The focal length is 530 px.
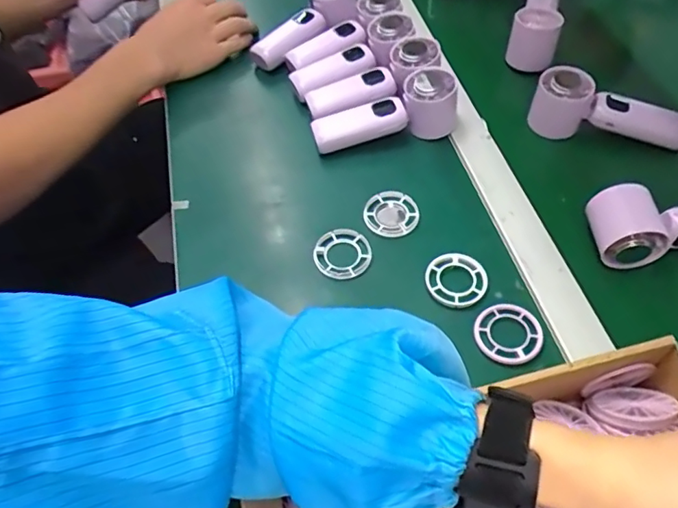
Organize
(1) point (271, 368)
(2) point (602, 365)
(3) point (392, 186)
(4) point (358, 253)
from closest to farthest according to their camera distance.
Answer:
(1) point (271, 368) < (2) point (602, 365) < (4) point (358, 253) < (3) point (392, 186)

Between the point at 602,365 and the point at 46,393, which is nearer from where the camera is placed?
the point at 46,393

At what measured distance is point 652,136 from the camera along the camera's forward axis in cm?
54.3

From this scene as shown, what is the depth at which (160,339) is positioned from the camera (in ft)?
0.87

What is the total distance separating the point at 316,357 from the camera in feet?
0.91

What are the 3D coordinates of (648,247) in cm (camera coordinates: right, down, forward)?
(26.1, -0.5, 44.5)

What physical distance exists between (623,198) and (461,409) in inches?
11.89

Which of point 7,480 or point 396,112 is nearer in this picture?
point 7,480

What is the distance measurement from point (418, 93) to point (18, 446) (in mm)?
471

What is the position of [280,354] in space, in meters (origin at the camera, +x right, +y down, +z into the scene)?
(-0.031, 0.054, 0.284)

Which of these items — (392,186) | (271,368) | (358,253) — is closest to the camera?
(271,368)

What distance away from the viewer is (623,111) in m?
0.54

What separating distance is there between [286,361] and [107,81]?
47.2 centimetres

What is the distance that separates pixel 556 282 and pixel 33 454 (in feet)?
1.31

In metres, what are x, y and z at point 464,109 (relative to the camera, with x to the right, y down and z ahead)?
(0.136, -0.156, 0.572)

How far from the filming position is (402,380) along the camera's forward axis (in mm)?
252

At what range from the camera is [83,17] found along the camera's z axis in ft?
3.00

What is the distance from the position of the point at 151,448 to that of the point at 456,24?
0.74m

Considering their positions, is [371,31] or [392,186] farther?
[371,31]

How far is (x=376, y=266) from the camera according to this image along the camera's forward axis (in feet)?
1.60

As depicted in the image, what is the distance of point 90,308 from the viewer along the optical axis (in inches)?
10.26

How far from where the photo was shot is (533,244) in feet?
1.58

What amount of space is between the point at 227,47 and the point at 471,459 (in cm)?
59.9
